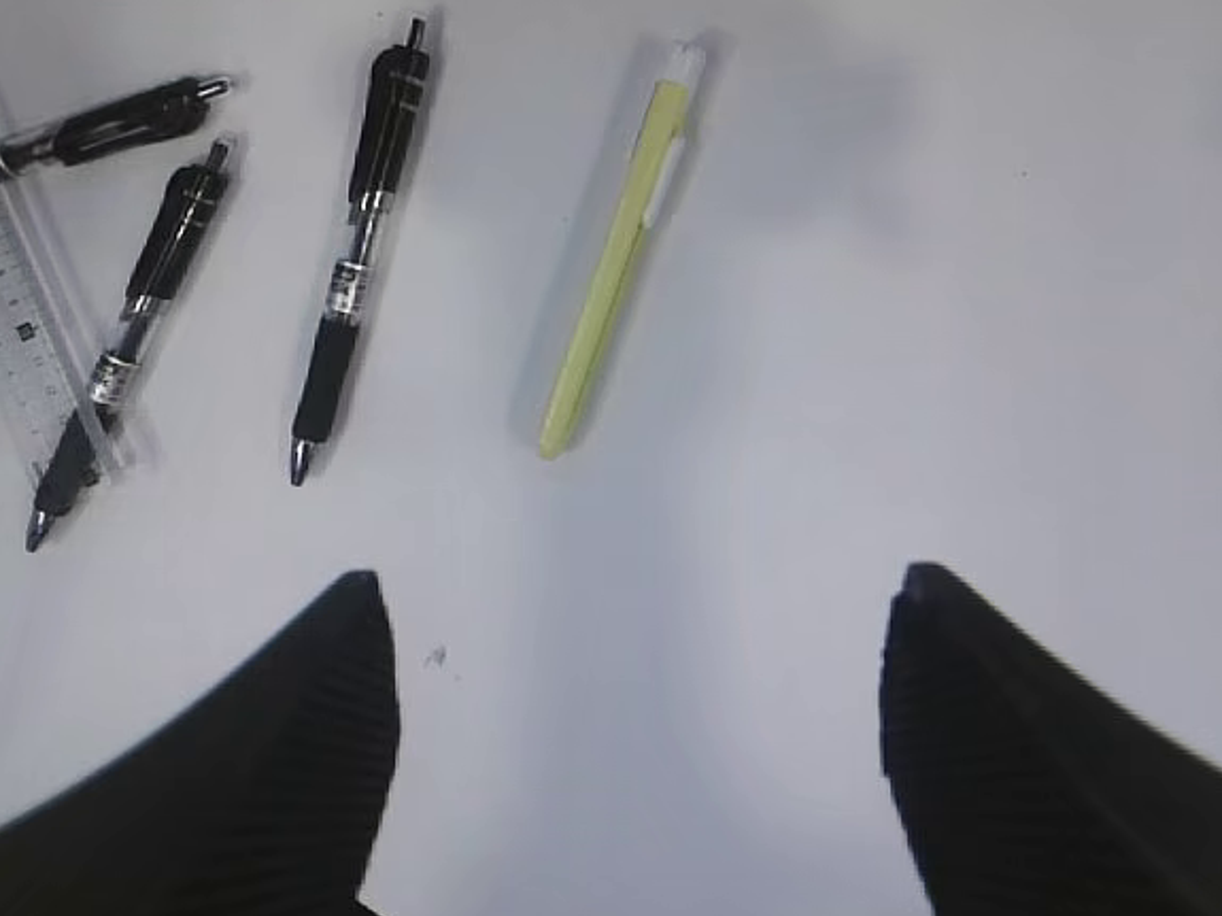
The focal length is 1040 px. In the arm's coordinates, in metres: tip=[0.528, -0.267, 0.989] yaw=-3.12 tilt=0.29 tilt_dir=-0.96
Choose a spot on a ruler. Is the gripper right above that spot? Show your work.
Ruler: at (22, 321)
Spot straight below the gripper: (725, 341)
Gap right in the image ≈ -0.228 m
Gap up in the image ≈ 0.001 m
Image right, in the arm's axes = (cos(yaw), sin(yaw)) = (cos(-3.12), sin(-3.12)) = (-1.000, -0.022)
Image up, in the arm's axes = (-sin(yaw), cos(yaw)) = (0.022, -1.000)
Move = gap right · image right + gap up · image up = -0.228 · (-1.000, -0.022) + 0.001 · (0.022, -1.000) = (0.228, 0.004) m
Goal = tip + move = (0.528, -0.267) + (0.228, 0.004) = (0.756, -0.263) m
Length of the move = √(0.228² + 0.004²) = 0.228 m
Lined up (within 0.02 m)? 0.228 ≥ 0.02, so no
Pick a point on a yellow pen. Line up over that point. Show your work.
Yellow pen: at (659, 147)
Spot straight below the gripper: (725, 341)
Gap right in the image ≈ -0.020 m
Gap up in the image ≈ 0.056 m
Image right, in the arm's axes = (cos(yaw), sin(yaw)) = (cos(-3.12), sin(-3.12)) = (-1.000, -0.022)
Image up, in the arm's axes = (-sin(yaw), cos(yaw)) = (0.022, -1.000)
Move = gap right · image right + gap up · image up = -0.020 · (-1.000, -0.022) + 0.056 · (0.022, -1.000) = (0.021, -0.056) m
Goal = tip + move = (0.528, -0.267) + (0.021, -0.056) = (0.549, -0.323) m
Length of the move = √(0.021² + (-0.056)²) = 0.060 m
Lined up before moving (within 0.02 m)? 0.060 ≥ 0.02, so no
